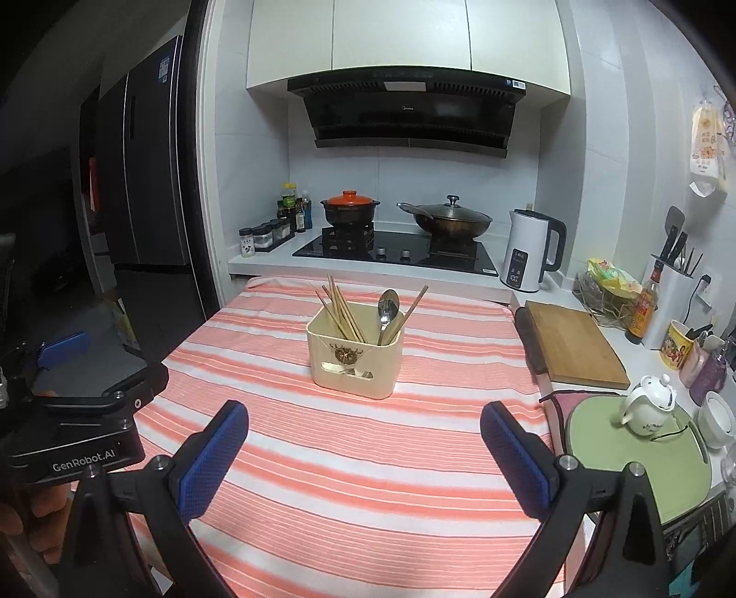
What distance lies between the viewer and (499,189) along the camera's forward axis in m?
1.149

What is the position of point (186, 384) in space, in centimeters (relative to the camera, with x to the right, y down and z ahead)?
(-39.0, 14.6, 52.3)

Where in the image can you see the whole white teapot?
(649, 405)

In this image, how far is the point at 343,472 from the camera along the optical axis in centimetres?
38.3

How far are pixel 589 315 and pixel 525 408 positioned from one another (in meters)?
0.423

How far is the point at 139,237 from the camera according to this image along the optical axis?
40.45 inches

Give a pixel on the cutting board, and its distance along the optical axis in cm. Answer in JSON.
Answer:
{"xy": [574, 345], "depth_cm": 51.0}

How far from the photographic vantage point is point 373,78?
751mm

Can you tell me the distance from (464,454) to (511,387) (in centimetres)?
19.8

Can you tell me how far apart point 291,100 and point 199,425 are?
1520 millimetres

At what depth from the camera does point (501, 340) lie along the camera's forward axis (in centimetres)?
65.7

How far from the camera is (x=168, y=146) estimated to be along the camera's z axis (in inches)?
29.64

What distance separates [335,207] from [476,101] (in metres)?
0.747

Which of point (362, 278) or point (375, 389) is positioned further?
point (362, 278)

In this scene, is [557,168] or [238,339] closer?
[238,339]

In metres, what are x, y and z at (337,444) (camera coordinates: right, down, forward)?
(-0.042, 0.205, 0.425)

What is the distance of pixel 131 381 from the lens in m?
0.111

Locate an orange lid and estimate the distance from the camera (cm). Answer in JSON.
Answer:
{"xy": [349, 198], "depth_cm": 107.4}

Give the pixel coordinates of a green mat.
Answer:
(598,441)

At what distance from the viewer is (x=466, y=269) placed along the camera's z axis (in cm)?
93.0

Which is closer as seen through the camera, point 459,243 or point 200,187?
point 200,187

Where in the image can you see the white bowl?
[718, 418]
